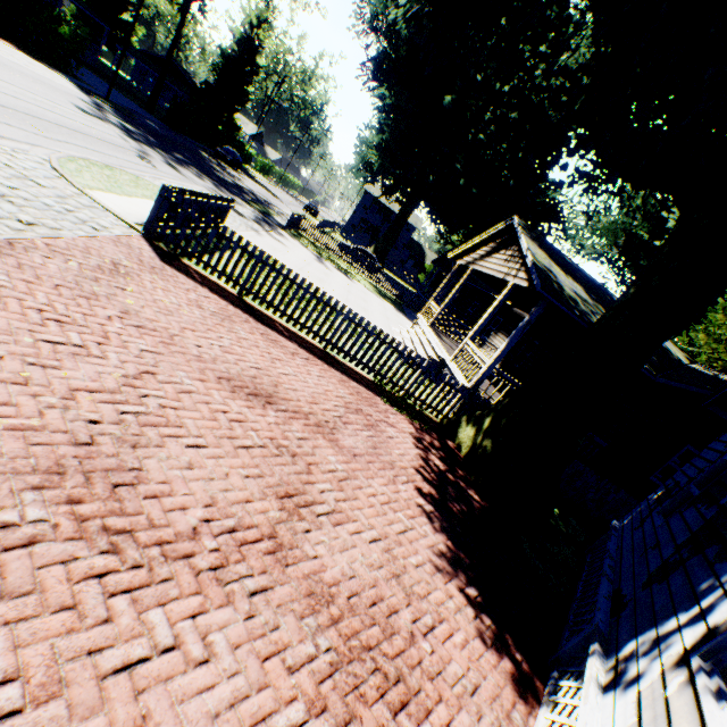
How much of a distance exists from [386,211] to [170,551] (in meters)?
62.6

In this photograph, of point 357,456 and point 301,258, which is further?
point 301,258

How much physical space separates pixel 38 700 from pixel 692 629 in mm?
4545

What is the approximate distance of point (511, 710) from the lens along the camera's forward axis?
150 inches

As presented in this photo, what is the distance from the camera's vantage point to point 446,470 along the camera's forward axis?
785cm

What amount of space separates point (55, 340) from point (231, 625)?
373cm

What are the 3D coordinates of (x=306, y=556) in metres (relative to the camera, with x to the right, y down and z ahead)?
(-0.61, 2.05, 3.86)

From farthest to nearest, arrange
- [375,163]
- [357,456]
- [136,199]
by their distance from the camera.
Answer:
[375,163], [136,199], [357,456]

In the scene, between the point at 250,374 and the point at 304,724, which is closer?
the point at 304,724

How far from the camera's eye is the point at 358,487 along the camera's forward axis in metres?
5.42

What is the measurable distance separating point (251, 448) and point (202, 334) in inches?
106

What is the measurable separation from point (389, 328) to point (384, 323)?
2.10 feet

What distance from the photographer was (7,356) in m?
3.69

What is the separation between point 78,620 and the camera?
7.80 feet

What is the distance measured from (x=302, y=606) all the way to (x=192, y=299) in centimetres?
602

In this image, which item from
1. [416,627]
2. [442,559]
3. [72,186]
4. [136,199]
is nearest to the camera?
[416,627]

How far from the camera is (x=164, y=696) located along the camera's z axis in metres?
2.32

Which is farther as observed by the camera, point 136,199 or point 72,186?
point 136,199

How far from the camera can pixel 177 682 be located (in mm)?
2422

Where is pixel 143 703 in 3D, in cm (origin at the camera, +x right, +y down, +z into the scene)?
(-136, 210, 225)

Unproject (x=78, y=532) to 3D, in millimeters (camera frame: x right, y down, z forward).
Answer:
(-2186, 1296, 2793)

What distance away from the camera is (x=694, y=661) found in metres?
2.57

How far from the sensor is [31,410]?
11.0 feet
